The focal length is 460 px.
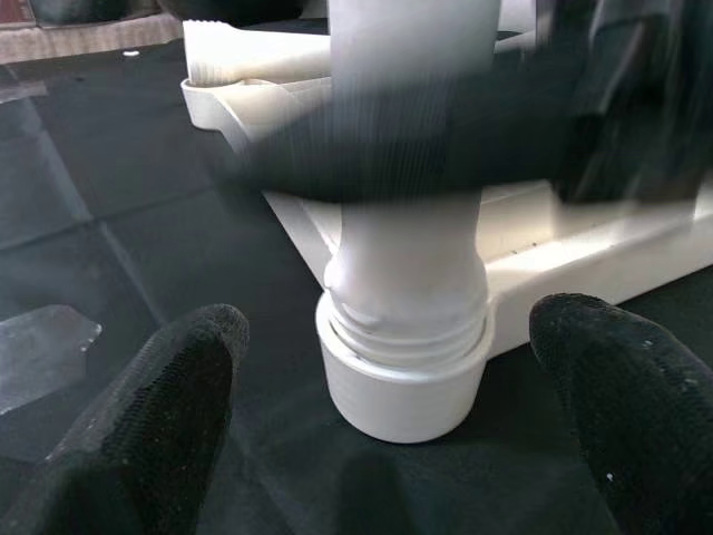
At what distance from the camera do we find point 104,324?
0.665 feet

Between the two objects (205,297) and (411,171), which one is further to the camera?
(205,297)

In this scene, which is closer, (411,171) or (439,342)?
(411,171)

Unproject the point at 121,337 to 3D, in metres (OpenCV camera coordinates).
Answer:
(-0.103, 0.031, 0.197)

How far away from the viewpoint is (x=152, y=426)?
0.208 ft

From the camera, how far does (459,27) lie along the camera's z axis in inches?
3.21

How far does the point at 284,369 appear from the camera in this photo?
181 mm

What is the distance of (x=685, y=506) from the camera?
0.060m

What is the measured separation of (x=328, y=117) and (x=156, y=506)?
61mm

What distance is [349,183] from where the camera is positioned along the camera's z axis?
7.4 centimetres

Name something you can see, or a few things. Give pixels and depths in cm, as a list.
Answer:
- corner socket [402, 385]: 13.3 cm

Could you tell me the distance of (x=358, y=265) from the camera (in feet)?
0.388

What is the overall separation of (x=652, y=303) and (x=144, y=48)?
2.575 ft

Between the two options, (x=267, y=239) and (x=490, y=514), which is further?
(x=267, y=239)

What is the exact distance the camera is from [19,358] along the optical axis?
0.187 meters

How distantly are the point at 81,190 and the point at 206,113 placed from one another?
0.113 meters

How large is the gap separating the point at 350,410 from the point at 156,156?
288mm

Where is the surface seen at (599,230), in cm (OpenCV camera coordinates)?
(9.4, -1.4, 17.8)
